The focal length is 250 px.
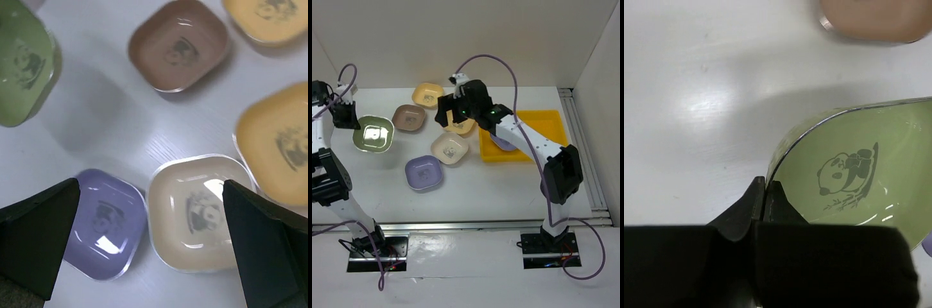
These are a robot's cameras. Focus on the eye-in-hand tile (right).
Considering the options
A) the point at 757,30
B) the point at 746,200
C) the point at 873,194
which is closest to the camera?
the point at 746,200

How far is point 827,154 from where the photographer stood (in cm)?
16.7

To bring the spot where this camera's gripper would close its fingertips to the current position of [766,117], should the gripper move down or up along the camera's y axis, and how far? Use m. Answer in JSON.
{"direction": "up", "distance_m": 0.061}

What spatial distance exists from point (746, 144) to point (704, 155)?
0.051m

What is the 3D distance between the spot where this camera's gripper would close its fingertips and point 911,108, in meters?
0.104

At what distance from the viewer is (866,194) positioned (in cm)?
19.6

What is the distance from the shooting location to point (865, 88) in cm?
30.1

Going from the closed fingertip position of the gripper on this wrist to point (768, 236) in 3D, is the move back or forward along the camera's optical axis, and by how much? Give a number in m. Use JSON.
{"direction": "back", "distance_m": 0.116}

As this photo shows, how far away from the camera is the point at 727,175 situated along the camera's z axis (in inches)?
12.11

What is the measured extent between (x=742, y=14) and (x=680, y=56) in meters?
0.080

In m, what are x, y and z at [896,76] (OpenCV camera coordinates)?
(0.143, -0.093, 0.302)

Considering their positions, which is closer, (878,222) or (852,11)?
(878,222)

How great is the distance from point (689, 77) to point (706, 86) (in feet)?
0.066

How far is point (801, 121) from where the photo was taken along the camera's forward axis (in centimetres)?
30.2

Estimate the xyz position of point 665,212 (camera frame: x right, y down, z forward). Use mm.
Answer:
(-138, 72, 309)

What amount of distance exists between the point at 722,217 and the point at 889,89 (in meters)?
0.284

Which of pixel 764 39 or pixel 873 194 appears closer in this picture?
pixel 873 194

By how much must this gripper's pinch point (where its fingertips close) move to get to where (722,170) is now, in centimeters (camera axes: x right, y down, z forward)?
(-6.1, 0.2, 15.6)

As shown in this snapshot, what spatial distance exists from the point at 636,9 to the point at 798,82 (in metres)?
0.184

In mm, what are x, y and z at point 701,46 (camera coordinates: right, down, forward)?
(-82, -116, 271)

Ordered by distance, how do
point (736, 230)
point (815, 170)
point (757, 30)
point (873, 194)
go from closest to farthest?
point (736, 230), point (815, 170), point (873, 194), point (757, 30)

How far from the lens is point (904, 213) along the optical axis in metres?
0.199

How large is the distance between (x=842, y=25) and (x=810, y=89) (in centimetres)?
7.7

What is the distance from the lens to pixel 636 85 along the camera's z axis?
272 millimetres

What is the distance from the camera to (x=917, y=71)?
0.996 feet

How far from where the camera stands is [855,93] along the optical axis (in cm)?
30.1

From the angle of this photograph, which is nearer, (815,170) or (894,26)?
(815,170)
